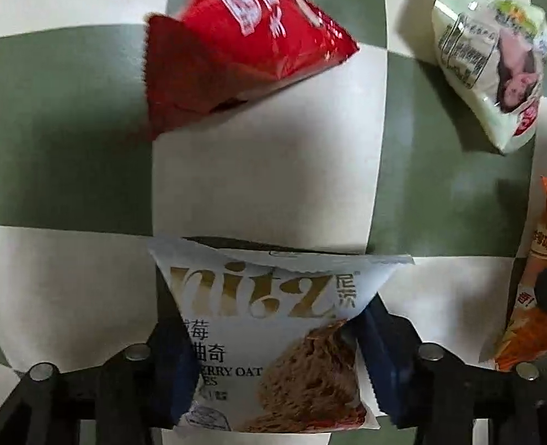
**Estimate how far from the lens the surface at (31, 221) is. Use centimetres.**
11.1 centimetres

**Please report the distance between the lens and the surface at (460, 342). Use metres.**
0.134 metres

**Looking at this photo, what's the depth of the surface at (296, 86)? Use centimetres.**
10.7 centimetres

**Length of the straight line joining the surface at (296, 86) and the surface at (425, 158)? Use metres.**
0.056 metres

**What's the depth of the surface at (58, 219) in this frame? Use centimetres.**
11.1 centimetres

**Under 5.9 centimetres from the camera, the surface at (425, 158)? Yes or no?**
no

